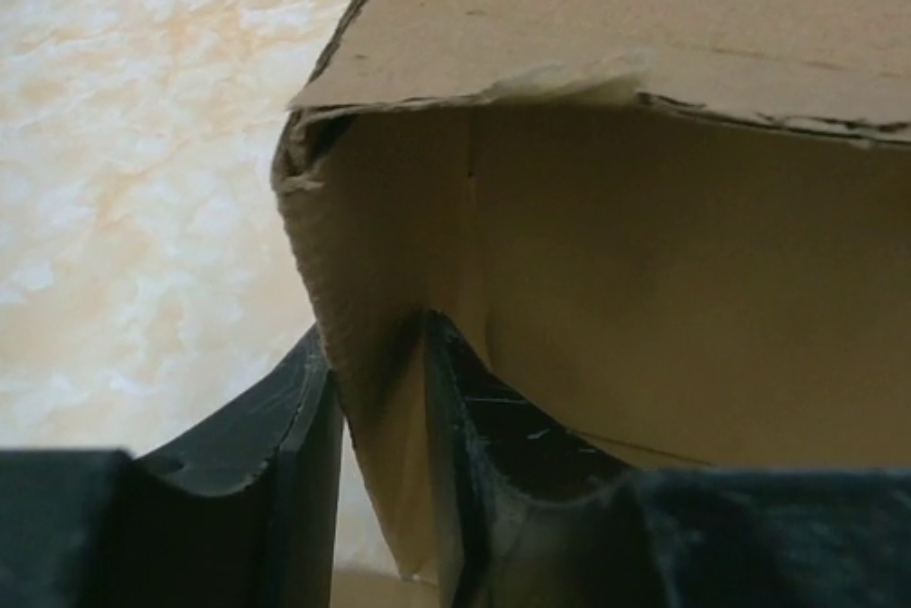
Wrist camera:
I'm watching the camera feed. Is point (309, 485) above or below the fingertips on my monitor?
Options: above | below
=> below
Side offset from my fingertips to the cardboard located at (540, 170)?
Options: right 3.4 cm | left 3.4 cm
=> right 3.4 cm
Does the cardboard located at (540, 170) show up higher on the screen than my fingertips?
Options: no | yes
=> yes
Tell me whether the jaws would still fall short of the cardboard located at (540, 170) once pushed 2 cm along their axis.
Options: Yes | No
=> Yes
